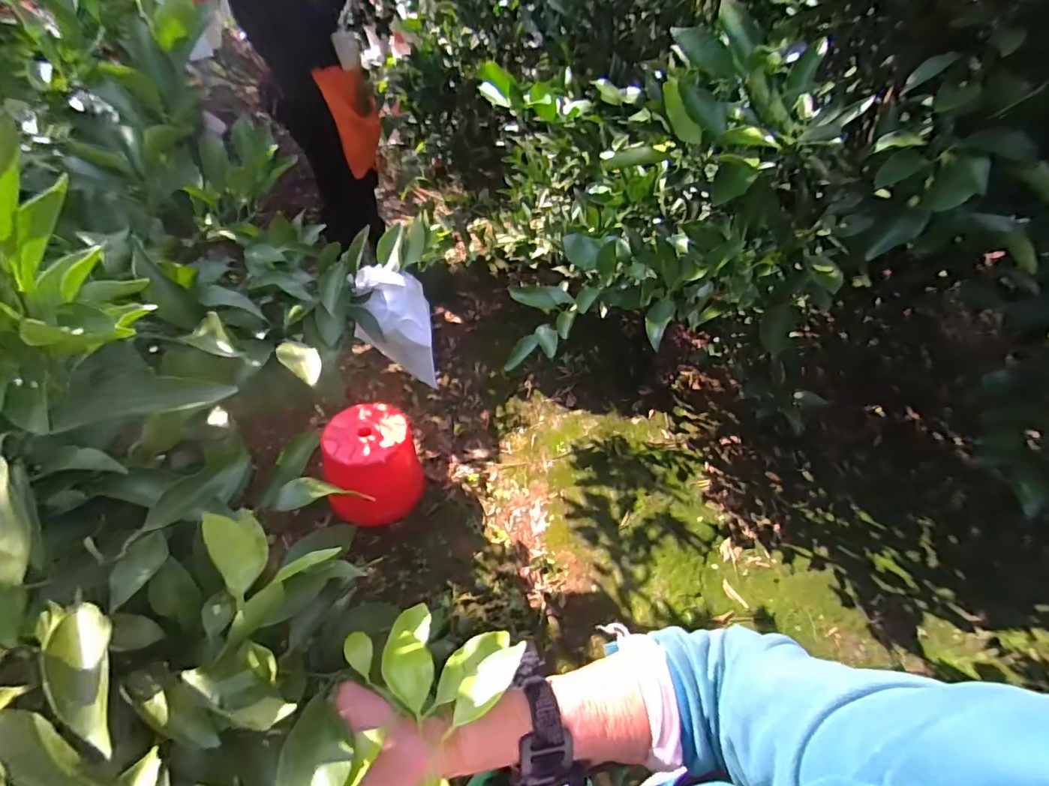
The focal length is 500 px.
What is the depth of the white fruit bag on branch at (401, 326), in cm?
59.4
